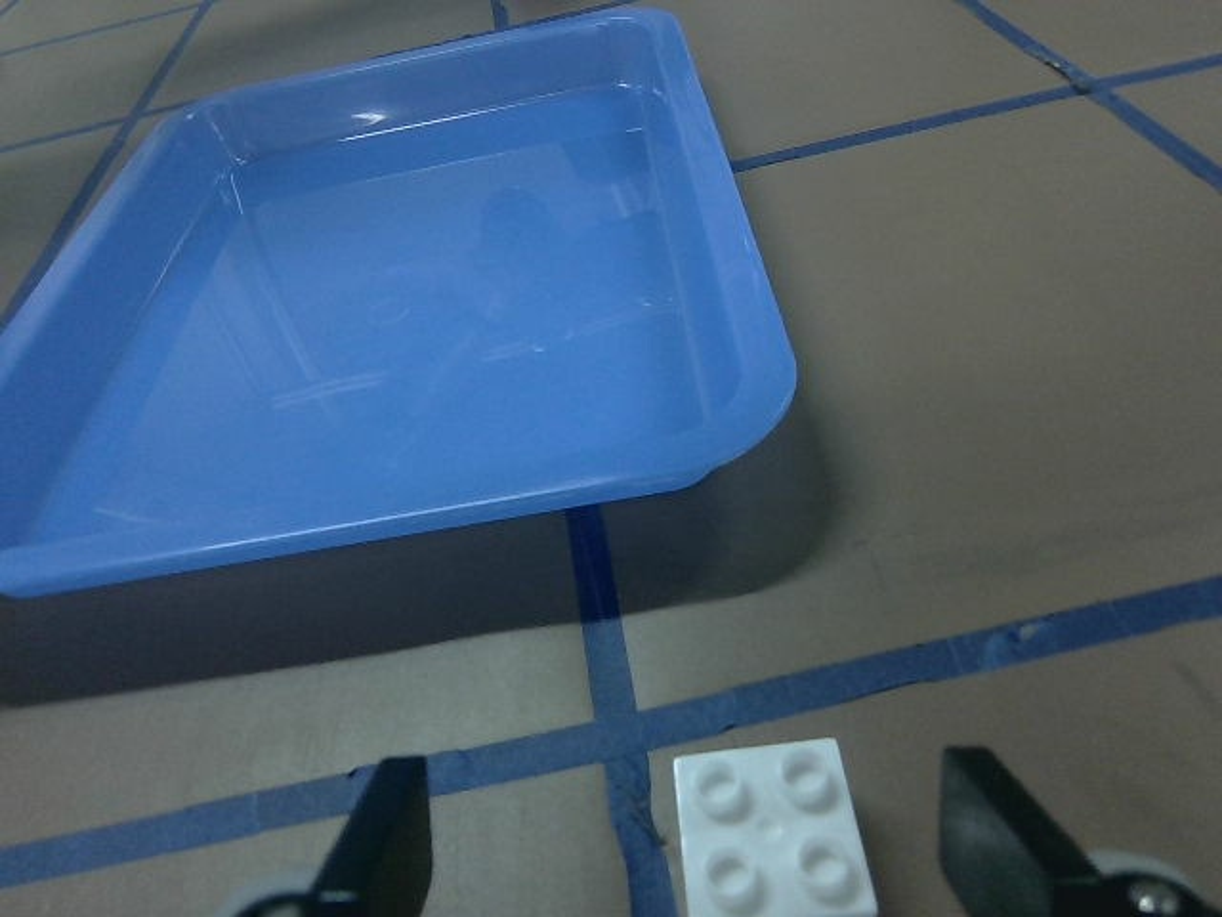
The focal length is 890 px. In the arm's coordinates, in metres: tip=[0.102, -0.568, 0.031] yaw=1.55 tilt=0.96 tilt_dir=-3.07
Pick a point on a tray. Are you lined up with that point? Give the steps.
Tray: at (447, 285)
Where the gripper would land if it went straight down: (683, 794)
Error right in the image: about -0.079 m
Error up in the image: about 0.223 m
Image right, in the arm's axes = (cos(yaw), sin(yaw)) = (cos(1.55), sin(1.55)) = (0.021, 1.000)
Image up, in the arm's axes = (-sin(yaw), cos(yaw)) = (-1.000, 0.021)
Move = error right * image right + error up * image up = -0.079 * (0.021, 1.000) + 0.223 * (-1.000, 0.021) = (-0.225, -0.074) m
Target = tip + move = (0.102, -0.568) + (-0.225, -0.074) = (-0.123, -0.642) m
Distance to move = sqrt((-0.225)^2 + (-0.074)^2) = 0.237 m
Lined up (within 0.02 m)? 0.237 >= 0.02, so no
